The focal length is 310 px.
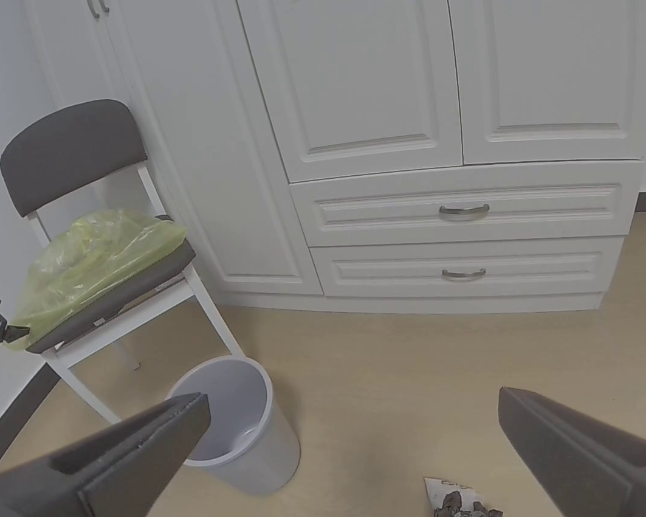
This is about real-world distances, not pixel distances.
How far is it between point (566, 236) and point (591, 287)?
0.643 feet

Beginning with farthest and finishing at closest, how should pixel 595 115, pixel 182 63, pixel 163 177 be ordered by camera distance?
pixel 163 177, pixel 182 63, pixel 595 115

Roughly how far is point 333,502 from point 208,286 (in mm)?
806

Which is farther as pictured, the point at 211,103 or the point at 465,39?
the point at 211,103

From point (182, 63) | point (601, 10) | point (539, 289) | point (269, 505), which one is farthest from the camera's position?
point (539, 289)

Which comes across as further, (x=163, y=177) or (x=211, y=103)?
(x=163, y=177)

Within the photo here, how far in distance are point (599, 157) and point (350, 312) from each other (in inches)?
30.34

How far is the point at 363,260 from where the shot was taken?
815 mm

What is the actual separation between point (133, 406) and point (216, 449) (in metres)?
0.404

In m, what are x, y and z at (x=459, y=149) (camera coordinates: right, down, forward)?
(0.272, -0.215, 0.571)

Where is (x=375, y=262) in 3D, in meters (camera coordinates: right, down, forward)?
(0.136, 0.011, 0.810)

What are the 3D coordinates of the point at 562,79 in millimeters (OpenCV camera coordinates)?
(430, -321, 423)

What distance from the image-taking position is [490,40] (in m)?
0.432

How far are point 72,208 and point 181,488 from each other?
111.4cm

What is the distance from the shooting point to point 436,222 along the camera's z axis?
2.229ft

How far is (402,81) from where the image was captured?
52.7 centimetres

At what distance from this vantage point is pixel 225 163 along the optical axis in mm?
759

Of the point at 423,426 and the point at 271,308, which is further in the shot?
the point at 271,308

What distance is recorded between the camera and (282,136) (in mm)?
670

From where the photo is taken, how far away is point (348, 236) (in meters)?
0.781

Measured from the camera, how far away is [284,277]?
947 millimetres

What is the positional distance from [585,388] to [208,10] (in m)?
1.175

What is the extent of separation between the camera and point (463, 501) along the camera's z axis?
425mm
